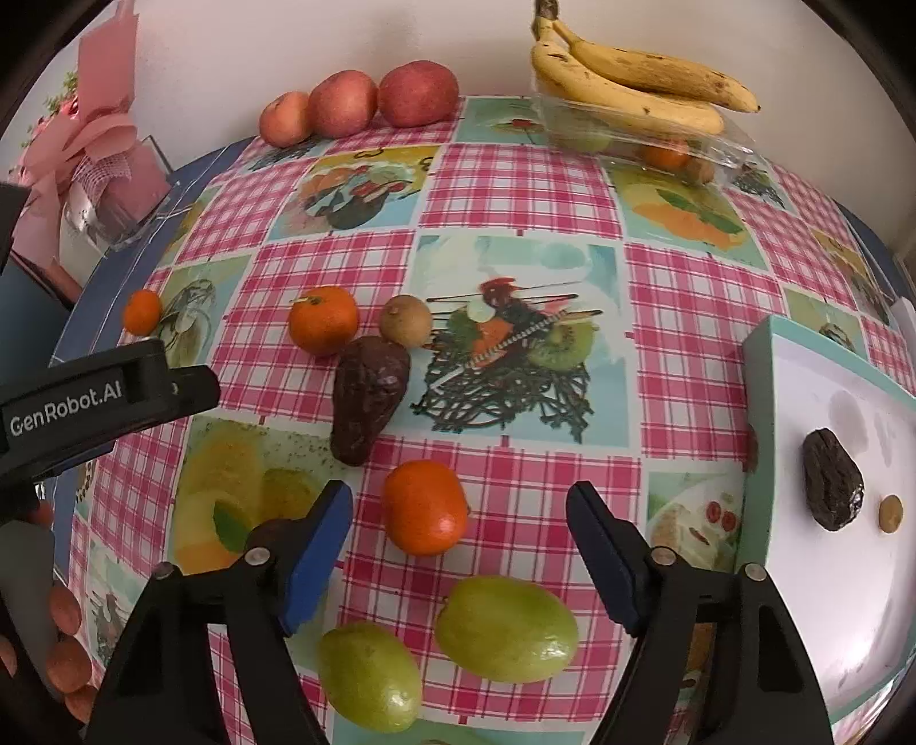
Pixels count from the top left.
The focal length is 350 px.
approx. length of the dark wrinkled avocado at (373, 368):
5.4 centimetres
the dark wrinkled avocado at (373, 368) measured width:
2.6 centimetres
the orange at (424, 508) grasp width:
3.0 centimetres
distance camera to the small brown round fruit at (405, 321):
15.3 centimetres
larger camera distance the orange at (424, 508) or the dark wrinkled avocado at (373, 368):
The dark wrinkled avocado
